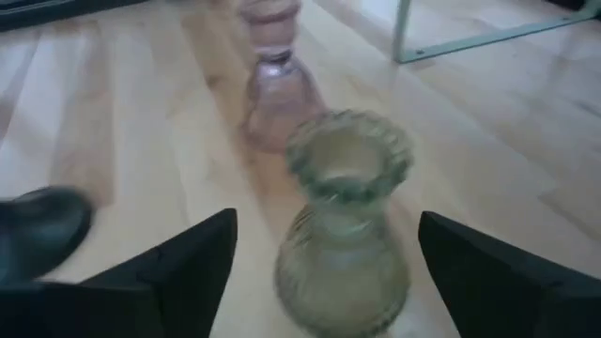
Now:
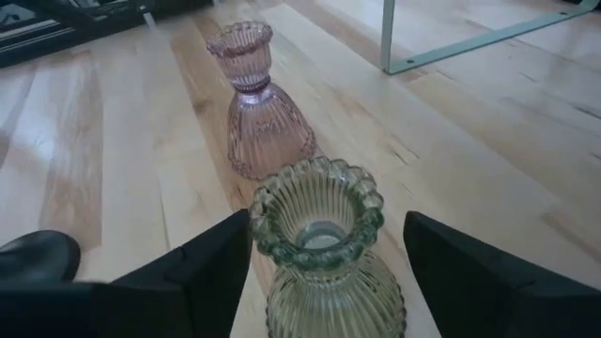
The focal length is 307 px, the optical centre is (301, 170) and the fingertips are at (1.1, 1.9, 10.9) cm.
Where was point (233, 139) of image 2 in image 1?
[249, 109]
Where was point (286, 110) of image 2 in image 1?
[305, 86]
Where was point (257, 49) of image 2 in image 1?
[286, 19]
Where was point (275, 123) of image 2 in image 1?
[292, 98]
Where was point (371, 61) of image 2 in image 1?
[382, 50]
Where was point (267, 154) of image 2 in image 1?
[282, 128]
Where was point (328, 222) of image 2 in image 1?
[356, 176]
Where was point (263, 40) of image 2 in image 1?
[292, 11]
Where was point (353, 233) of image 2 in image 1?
[381, 176]
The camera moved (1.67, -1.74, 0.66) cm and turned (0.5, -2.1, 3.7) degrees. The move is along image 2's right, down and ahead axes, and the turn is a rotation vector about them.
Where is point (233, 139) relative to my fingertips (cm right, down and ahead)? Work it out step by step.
Same point in image 1: (249, 109)
Lens distortion: small
With the camera's turn undone = (249, 109) rotated by (-0.5, 2.1, -3.7) degrees = (257, 115)
Shift in x = 257 - 233 = 24 px
Pixels from centre = 257 - 301 = -44 px
Depth = (focal length × move right - pixels from centre × move ahead) / shift = (307 × 1.67 - (-44) × 0.66) / 24 = (512.69 - (-29.04)) / 24 = 541.73 / 24 = 22.6 cm
Right of the camera = (x - centre x) × depth / focal length = (233 - 301) × 22.6 / 307 = -5.0 cm
Down from the camera = (y - centre y) × depth / focal length = (139 - 170) × 22.6 / 307 = -2.3 cm
From the fingertips = (right, down, depth) - fingertips = (-5.0, -2.3, 22.6) - (1.1, 1.9, 10.9) = (-6.1, -4.2, 11.7) cm
Between the fingers? no
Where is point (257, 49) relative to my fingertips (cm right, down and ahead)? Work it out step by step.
Same point in image 1: (286, 19)
Lens distortion: small
With the camera's turn undone = (286, 19) rotated by (-0.5, 2.1, -3.7) degrees = (288, 23)
Shift in x = 288 - 257 = 31 px
Pixels from centre = 288 - 301 = -13 px
Depth = (focal length × move right - pixels from centre × move ahead) / shift = (307 × 1.67 - (-13) × 0.66) / 31 = (512.69 - (-8.58)) / 31 = 521.27 / 31 = 16.8 cm
Right of the camera = (x - centre x) × depth / focal length = (257 - 301) × 16.8 / 307 = -2.4 cm
Down from the camera = (y - centre y) × depth / focal length = (49 - 170) × 16.8 / 307 = -6.6 cm
From the fingertips = (right, down, depth) - fingertips = (-2.4, -6.6, 16.8) - (1.1, 1.9, 10.9) = (-3.5, -8.5, 5.9) cm
Between the fingers? no
